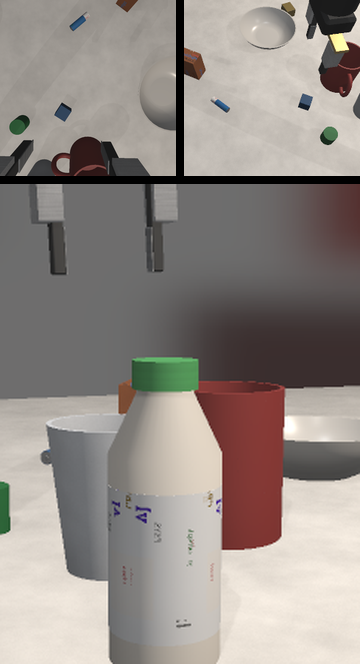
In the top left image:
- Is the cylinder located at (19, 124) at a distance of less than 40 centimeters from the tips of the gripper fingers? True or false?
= True.
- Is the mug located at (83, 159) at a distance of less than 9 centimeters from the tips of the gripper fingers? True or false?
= False.
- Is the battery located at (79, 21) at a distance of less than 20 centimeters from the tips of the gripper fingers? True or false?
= False.
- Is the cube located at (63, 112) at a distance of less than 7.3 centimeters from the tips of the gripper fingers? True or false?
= False.
